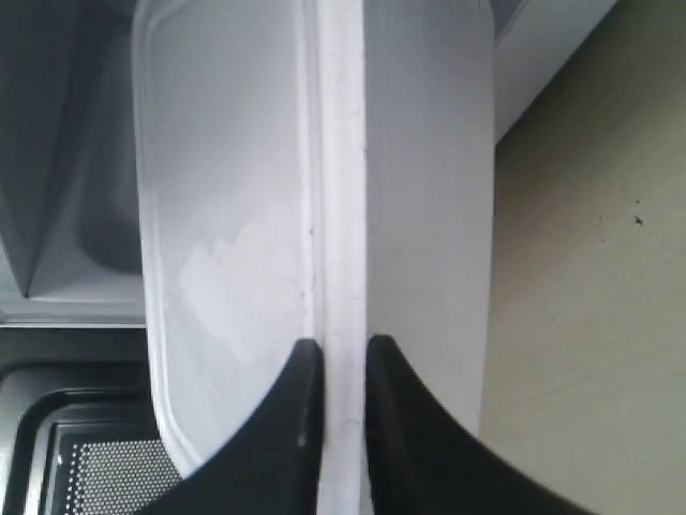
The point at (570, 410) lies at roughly 7.3 inches from the camera.
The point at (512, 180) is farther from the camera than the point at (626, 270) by 2.3 inches.
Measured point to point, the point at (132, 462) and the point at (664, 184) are 12.0 inches apart.
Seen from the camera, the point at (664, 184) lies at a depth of 6.3 inches.
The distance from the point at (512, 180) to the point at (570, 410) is 3.7 inches.
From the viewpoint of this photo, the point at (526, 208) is 8.6 inches away.
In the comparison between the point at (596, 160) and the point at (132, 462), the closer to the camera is the point at (596, 160).
